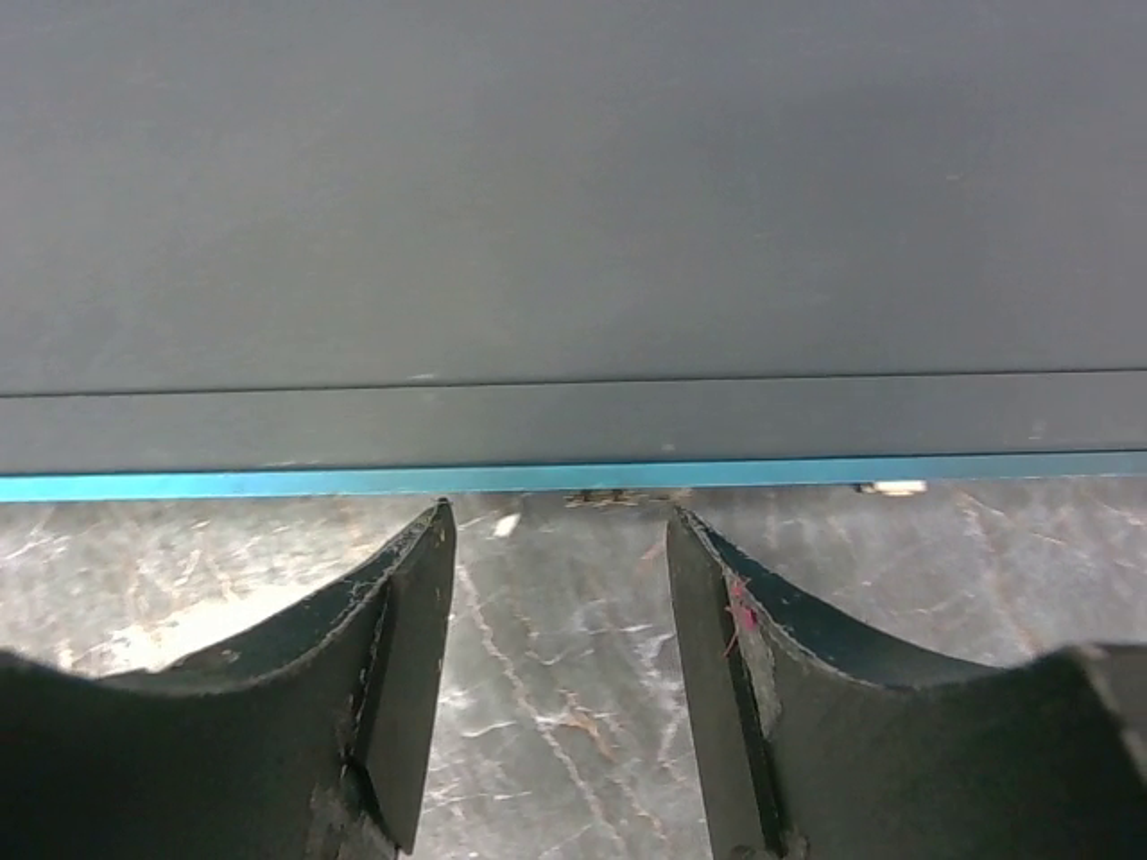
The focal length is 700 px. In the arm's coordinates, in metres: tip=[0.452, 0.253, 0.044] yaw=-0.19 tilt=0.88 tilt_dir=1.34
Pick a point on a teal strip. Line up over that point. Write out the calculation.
Teal strip: at (850, 470)
Spot straight below the gripper: (557, 515)
Gap right in the picture ≈ 0.056 m
Gap up in the picture ≈ 0.013 m
Picture right, in the arm's axes = (cos(yaw), sin(yaw)) = (cos(-0.19), sin(-0.19)) = (0.982, -0.189)
Picture up, in the arm's axes = (-sin(yaw), cos(yaw)) = (0.189, 0.982)
Move = gap right × picture right + gap up × picture up = 0.056 × (0.982, -0.189) + 0.013 × (0.189, 0.982) = (0.057, 0.002) m
Goal = tip + move = (0.452, 0.253) + (0.057, 0.002) = (0.509, 0.255) m
Distance to move = √(0.057² + 0.002²) = 0.057 m
Lined up to begin with (within 0.02 m)? 0.057 ≥ 0.02, so no
